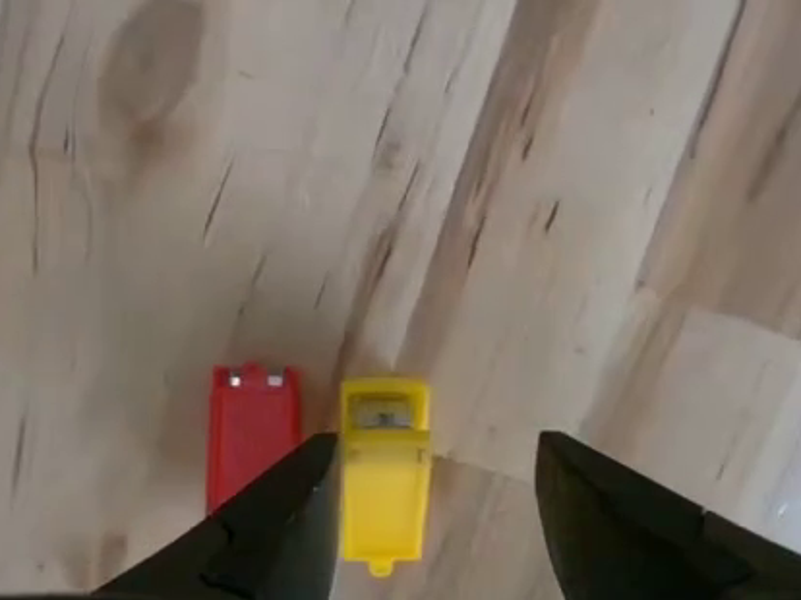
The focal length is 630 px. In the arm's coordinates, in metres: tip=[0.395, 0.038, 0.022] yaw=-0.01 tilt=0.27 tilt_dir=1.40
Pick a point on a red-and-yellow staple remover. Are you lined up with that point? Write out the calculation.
Red-and-yellow staple remover: pixel (384, 496)
Going straight down, the gripper lands at: (441, 443)
Gap right in the picture ≈ -0.012 m
Gap up in the picture ≈ -0.008 m
Picture right, in the arm's axes = (cos(yaw), sin(yaw)) = (cos(-0.01), sin(-0.01)) = (1.000, -0.010)
Picture up, in the arm's axes = (-sin(yaw), cos(yaw)) = (0.010, 1.000)
Move = gap right × picture right + gap up × picture up = -0.012 × (1.000, -0.010) + (-0.008) × (0.010, 1.000) = (-0.012, -0.008) m
Goal = tip + move = (0.395, 0.038) + (-0.012, -0.008) = (0.383, 0.030) m
Distance to move = √((-0.012)² + (-0.008)²) = 0.014 m
Lined up (within 0.02 m)? 0.014 < 0.02, so yes
